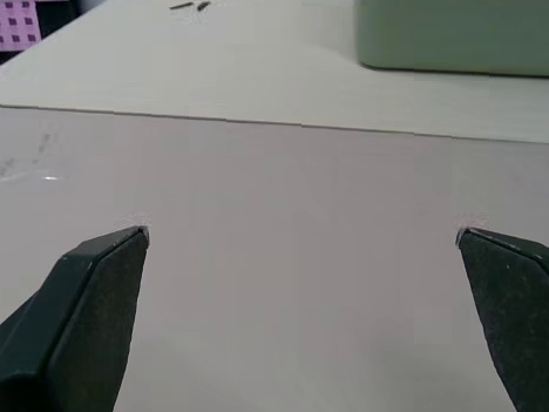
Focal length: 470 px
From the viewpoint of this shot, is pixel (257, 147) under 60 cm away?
Yep

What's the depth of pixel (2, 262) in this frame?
Approx. 17.8 cm

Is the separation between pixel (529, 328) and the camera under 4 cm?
Nope

